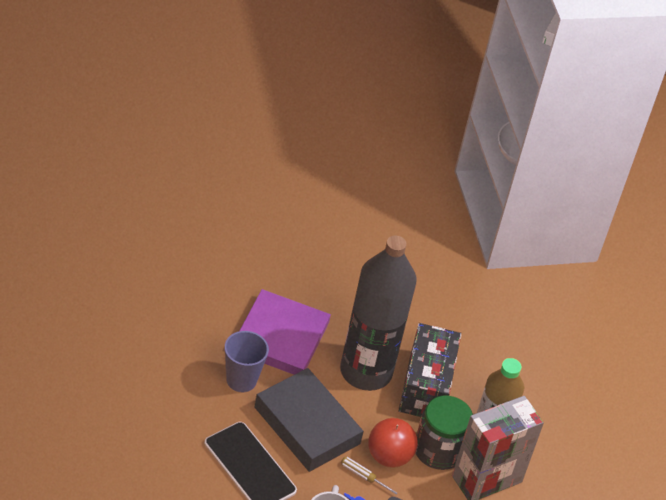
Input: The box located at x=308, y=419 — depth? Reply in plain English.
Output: 2.9 meters, roughly.
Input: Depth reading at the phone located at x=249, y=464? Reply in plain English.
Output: Roughly 2.9 meters from the viewpoint.
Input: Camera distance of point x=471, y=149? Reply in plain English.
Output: Maybe 3.4 meters.
